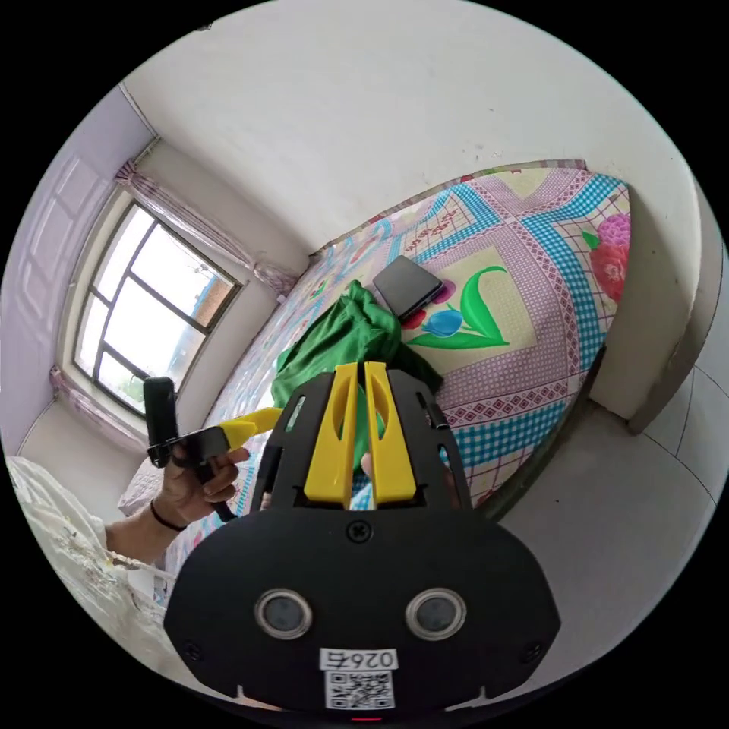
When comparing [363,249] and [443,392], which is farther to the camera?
[363,249]

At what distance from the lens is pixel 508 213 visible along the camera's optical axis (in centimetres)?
25.7

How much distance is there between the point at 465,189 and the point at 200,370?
8.171 feet

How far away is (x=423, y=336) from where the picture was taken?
0.932 ft

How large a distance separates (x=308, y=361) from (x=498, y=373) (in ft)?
1.212

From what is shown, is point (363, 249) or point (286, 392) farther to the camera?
point (363, 249)

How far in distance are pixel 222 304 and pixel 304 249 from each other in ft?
3.351

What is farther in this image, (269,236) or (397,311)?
(269,236)

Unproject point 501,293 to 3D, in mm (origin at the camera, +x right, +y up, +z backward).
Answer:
(168, 95, -222)

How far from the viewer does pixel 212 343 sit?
6.022ft

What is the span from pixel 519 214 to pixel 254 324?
2.213 metres

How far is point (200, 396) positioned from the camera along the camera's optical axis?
6.349 ft

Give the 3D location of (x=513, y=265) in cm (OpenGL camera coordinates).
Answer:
(19.6, 13.9, -22.1)

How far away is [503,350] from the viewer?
197 mm

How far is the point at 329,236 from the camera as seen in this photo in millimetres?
1208

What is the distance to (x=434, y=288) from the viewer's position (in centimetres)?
30.0

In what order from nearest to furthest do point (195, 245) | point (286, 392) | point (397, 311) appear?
point (397, 311), point (286, 392), point (195, 245)

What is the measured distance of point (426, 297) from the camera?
1.009 feet

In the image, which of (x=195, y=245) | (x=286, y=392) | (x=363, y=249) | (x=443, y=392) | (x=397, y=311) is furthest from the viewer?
(x=195, y=245)

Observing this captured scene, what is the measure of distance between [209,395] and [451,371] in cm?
251.5

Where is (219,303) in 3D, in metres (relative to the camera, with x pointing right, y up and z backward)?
(-1.539, 0.725, -1.923)

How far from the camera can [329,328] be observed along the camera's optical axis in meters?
0.467

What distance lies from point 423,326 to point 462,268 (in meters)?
0.117
